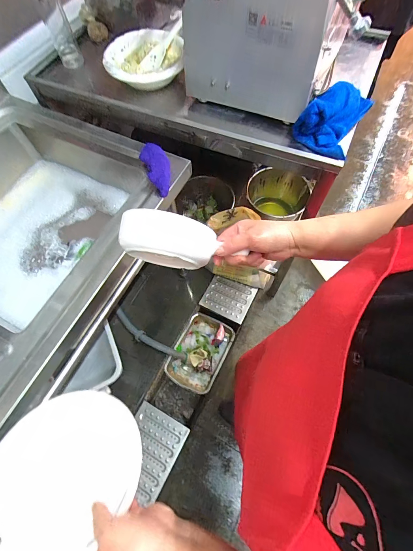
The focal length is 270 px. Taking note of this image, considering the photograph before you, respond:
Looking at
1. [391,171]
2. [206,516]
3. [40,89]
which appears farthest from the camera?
[391,171]

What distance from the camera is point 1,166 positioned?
90.1cm

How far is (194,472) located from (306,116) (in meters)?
1.28

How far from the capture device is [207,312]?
1414mm

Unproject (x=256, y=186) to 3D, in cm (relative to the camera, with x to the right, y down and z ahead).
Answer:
(28.0, -49.4, 151.8)

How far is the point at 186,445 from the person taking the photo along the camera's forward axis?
1144mm

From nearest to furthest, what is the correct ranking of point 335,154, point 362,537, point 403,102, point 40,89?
point 362,537 → point 335,154 → point 40,89 → point 403,102

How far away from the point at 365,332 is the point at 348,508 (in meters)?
0.12

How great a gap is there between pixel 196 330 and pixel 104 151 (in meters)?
0.92

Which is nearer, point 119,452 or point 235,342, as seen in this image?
point 119,452

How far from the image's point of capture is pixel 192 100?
2.564 ft

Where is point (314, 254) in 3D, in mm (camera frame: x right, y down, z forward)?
(162, -31, 408)

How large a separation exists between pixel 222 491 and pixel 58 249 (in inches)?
42.59

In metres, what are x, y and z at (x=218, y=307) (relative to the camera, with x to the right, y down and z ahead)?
(0.063, 0.162, 1.388)

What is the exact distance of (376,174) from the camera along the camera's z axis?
1.71 m

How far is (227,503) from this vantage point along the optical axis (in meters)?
1.04

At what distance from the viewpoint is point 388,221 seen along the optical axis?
35.1 centimetres

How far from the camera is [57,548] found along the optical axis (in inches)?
12.11

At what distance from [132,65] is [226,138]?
411 mm

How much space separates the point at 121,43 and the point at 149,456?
1466 millimetres

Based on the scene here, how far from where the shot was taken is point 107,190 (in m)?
0.91

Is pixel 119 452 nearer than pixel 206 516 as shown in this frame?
Yes

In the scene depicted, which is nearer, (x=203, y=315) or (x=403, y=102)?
(x=203, y=315)
